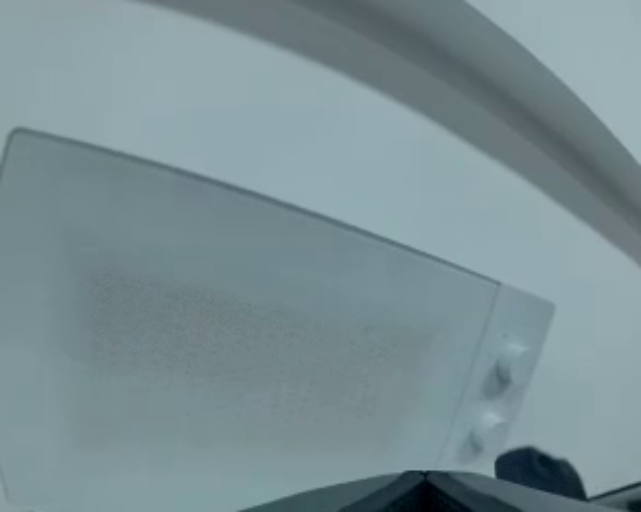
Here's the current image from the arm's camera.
Estimate depth: pixel (563, 309). Give it in metres. Leave out the unit. 0.783
is pixel (484, 270) more distant from the lens than pixel (145, 143) Yep.
What depth does the camera see pixel (569, 438) at? Give it in metres. Leave out the unit. 0.846
What distance separates pixel (622, 237) from the camera? Give it in metres. Leave out the unit. 0.833
